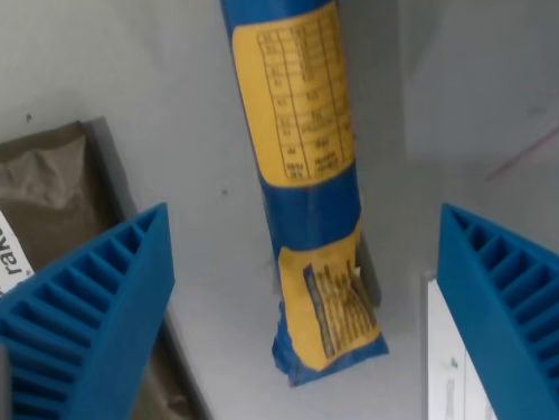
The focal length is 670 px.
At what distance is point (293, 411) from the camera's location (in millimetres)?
280

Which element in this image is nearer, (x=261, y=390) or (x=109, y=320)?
(x=109, y=320)

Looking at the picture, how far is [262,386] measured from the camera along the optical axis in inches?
10.87

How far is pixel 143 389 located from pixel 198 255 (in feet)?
0.193

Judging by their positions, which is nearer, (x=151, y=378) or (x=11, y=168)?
(x=11, y=168)

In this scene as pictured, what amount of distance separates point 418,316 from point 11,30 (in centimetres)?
17.5

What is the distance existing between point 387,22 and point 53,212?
0.429 ft

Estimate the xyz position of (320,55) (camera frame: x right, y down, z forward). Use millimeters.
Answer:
(11, -43, 188)

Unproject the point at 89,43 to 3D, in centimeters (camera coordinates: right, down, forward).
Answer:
(-6.1, -5.4, 22.4)

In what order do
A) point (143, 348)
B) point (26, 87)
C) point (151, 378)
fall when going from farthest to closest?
point (151, 378) → point (26, 87) → point (143, 348)

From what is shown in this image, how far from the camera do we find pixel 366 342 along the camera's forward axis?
238mm

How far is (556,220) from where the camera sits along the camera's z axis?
0.239 meters

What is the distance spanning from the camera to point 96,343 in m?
0.109

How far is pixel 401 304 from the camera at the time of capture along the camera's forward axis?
257 millimetres

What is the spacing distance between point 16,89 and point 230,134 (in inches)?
2.86

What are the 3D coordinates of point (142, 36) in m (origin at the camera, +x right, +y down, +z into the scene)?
(-0.044, -0.056, 0.222)

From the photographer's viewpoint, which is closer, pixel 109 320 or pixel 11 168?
pixel 109 320

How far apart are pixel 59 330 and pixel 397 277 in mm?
163

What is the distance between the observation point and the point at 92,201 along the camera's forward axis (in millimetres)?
238

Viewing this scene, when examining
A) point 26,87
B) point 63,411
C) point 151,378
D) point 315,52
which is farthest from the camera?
point 151,378

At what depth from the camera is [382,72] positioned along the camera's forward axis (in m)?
0.222

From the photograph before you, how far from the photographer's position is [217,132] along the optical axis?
23.4 centimetres

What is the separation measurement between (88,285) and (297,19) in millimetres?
98
